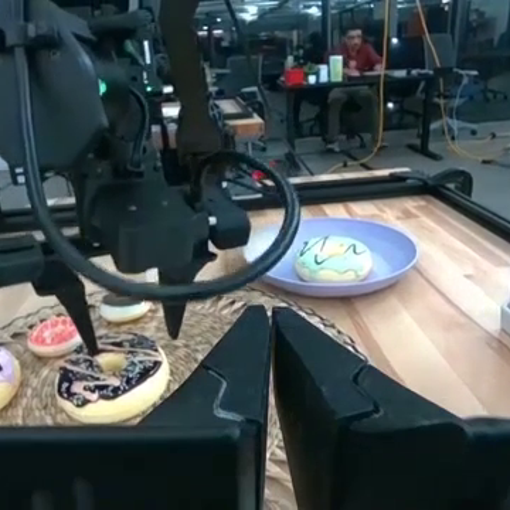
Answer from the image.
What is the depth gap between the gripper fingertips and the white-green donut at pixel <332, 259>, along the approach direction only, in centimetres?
~35.4 cm
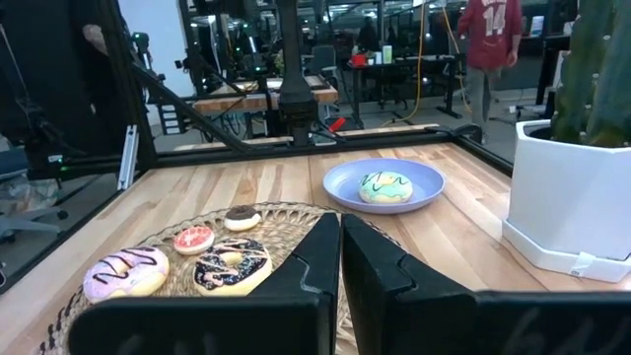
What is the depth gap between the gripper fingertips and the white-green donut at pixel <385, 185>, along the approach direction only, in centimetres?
~35.9 cm
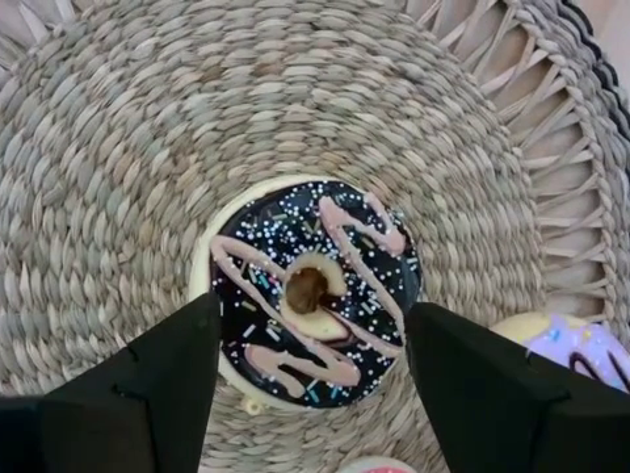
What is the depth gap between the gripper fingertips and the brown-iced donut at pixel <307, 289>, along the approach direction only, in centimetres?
~4.2 cm
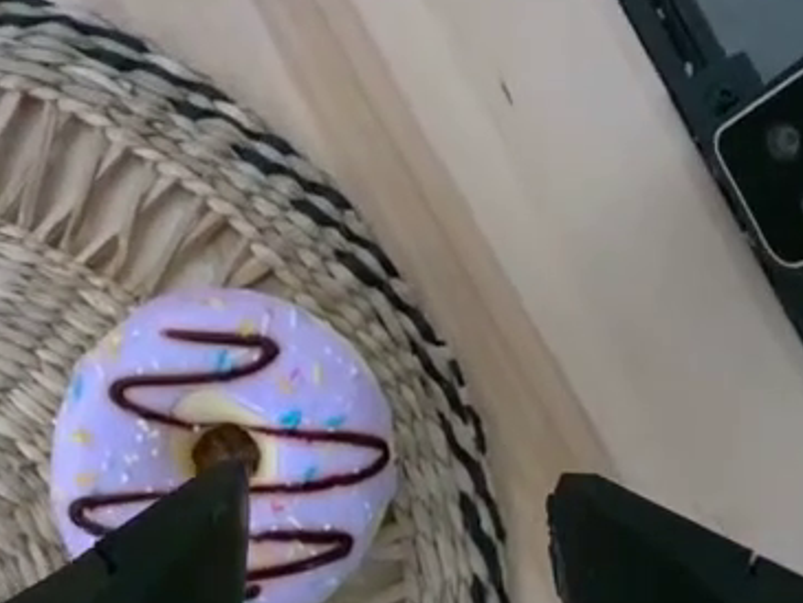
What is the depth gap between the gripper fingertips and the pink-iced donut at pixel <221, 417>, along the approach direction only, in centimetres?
~5.4 cm
